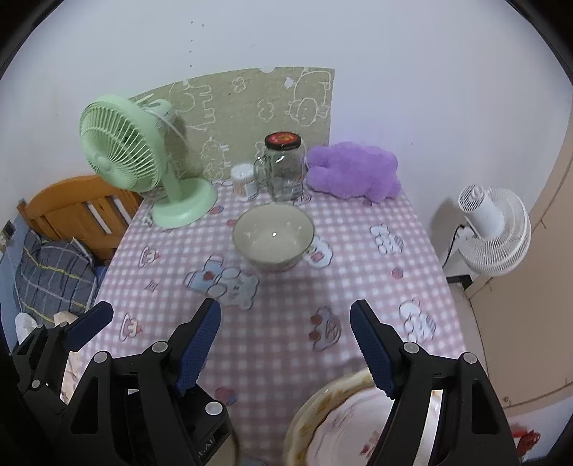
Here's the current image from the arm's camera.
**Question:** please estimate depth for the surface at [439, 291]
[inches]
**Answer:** 13

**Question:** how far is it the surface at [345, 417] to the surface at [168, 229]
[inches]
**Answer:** 19

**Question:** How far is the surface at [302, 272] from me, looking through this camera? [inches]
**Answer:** 15

